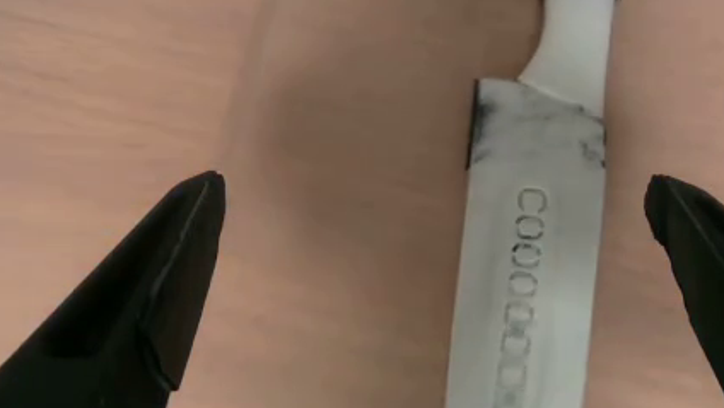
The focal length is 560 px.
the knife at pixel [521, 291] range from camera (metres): 0.180
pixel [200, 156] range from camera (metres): 0.212
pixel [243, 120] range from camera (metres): 0.214
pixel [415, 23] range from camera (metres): 0.218
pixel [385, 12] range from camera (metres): 0.219
